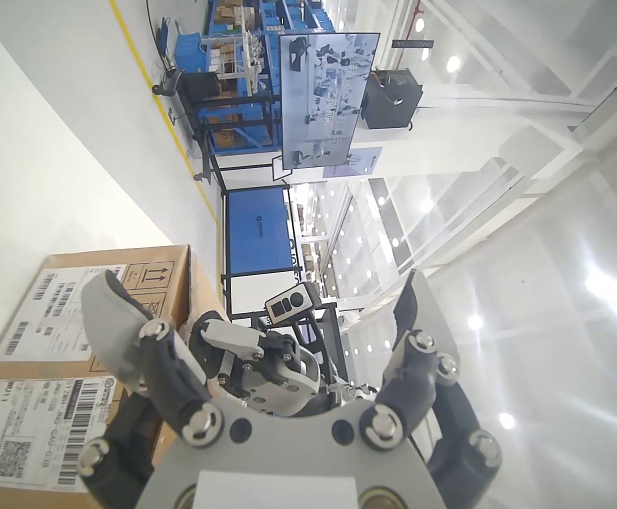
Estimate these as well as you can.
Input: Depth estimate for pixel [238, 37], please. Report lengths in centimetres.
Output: It's 269.9 centimetres away.
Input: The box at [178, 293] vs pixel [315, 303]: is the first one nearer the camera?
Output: Yes
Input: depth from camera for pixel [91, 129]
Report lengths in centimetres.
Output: 109.4 centimetres.
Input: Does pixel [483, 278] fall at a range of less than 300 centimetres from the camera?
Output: No
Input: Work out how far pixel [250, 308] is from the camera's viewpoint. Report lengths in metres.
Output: That's 3.227 metres.
